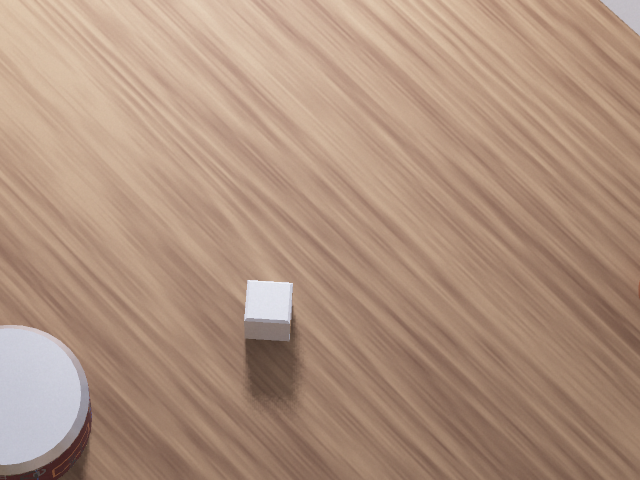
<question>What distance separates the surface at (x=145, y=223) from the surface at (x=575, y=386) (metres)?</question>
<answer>Approximately 0.25 m</answer>
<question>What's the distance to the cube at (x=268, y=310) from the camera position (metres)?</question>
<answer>Approximately 1.47 m</answer>
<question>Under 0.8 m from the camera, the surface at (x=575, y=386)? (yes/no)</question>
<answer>No</answer>
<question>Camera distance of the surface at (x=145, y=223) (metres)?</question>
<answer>Approximately 1.52 m</answer>
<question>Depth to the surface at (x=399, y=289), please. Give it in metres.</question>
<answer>Approximately 1.51 m</answer>
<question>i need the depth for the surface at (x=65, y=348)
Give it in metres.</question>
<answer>Approximately 1.45 m</answer>
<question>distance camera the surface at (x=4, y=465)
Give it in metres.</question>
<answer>Approximately 1.42 m</answer>
